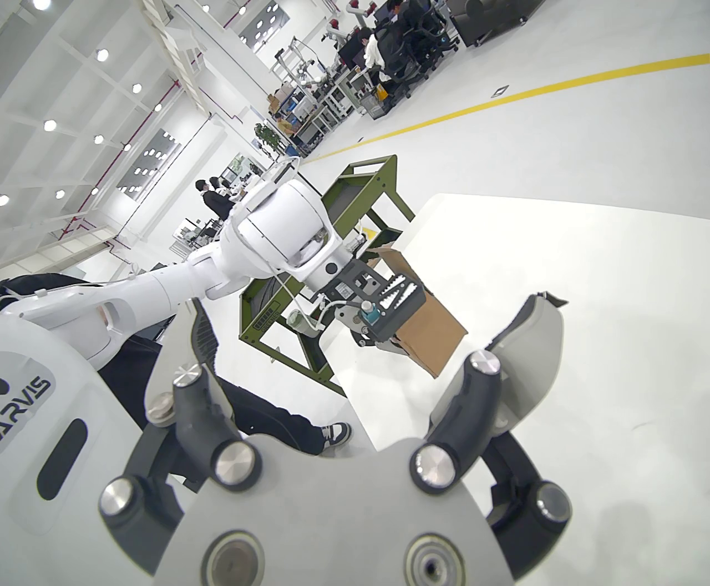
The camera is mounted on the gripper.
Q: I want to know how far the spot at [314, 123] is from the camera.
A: 577.6 cm
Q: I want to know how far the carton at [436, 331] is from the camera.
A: 35.6 cm
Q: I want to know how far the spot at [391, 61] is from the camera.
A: 357.5 cm
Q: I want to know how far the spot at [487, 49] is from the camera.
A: 297.6 cm
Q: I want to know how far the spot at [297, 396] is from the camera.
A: 186.3 cm
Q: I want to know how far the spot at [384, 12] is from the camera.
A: 372.2 cm
